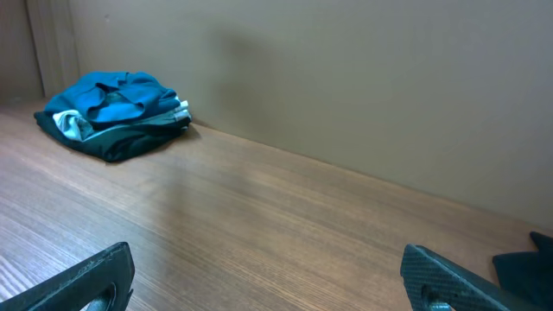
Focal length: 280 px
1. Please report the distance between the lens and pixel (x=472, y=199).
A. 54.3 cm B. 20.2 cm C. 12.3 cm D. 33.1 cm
A. 54.3 cm
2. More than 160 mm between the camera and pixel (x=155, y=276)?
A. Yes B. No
A. Yes
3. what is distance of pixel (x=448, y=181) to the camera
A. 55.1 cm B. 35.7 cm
A. 55.1 cm
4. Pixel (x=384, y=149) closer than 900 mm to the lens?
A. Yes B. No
A. Yes
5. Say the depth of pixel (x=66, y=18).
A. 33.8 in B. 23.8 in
A. 33.8 in
